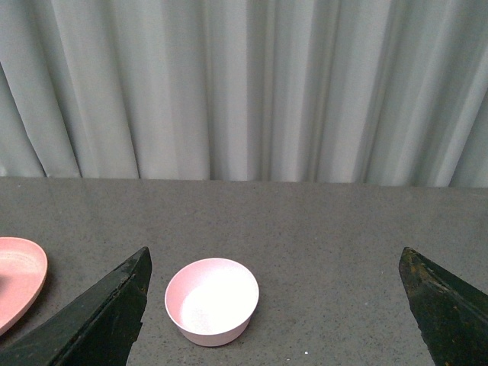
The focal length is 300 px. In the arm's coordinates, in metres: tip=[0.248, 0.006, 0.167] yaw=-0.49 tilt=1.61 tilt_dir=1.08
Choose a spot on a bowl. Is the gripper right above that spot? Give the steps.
Bowl: at (212, 295)
Where the gripper would land: below the image
Gap right in the image: about -0.060 m
Gap up in the image: about 0.241 m
Image right, in the arm's axes = (cos(yaw), sin(yaw)) = (cos(-0.49), sin(-0.49)) = (0.882, -0.471)
Image up, in the arm's axes = (-sin(yaw), cos(yaw)) = (0.471, 0.882)
Move = gap right * image right + gap up * image up = -0.060 * (0.882, -0.471) + 0.241 * (0.471, 0.882) = (0.061, 0.241) m
Target = tip + move = (0.248, 0.006) + (0.061, 0.241) = (0.309, 0.247) m
Length of the move = sqrt(0.061^2 + 0.241^2) = 0.249 m
Lined up (within 0.02 m)? 0.249 >= 0.02, so no
